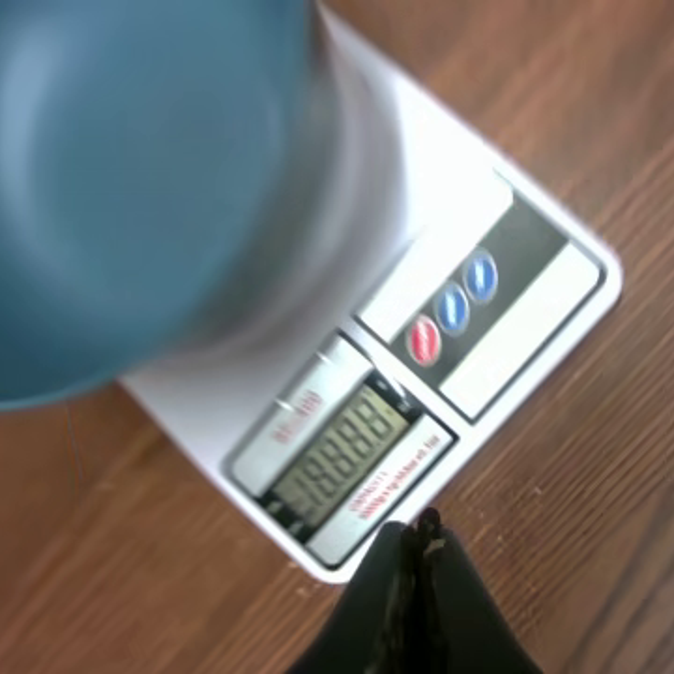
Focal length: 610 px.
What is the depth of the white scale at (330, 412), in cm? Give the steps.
Physical span ≈ 15.1 cm
Opposite edges: (199, 464), (482, 140)
Apparent span = sqrt((482 - 199)^2 + (464 - 140)^2) = 430 px
Distance from the camera = focal length * physical span / apparent span = 610 * 15.1 / 430 = 21.4 cm
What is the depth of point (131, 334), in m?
0.196
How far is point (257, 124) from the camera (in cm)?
19.8
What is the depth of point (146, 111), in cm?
20.9
